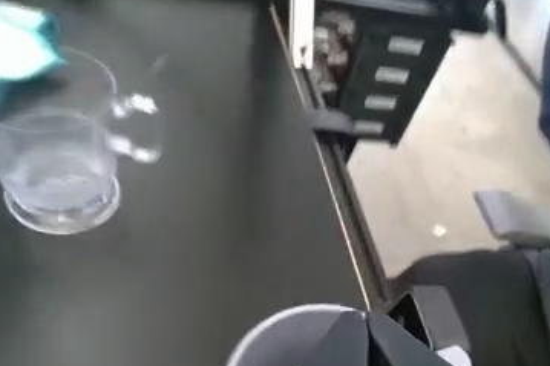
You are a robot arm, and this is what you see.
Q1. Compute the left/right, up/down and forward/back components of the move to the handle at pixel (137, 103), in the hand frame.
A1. Left 15.5 cm, up 3.2 cm, forward 30.8 cm.

